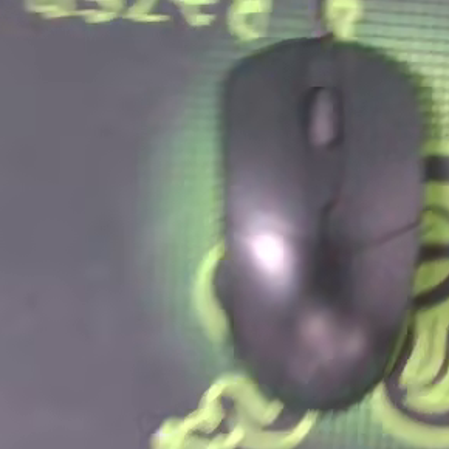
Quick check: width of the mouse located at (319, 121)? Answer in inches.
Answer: 2.1 in
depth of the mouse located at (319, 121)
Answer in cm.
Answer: 26.5 cm
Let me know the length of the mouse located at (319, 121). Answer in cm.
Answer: 10.8 cm
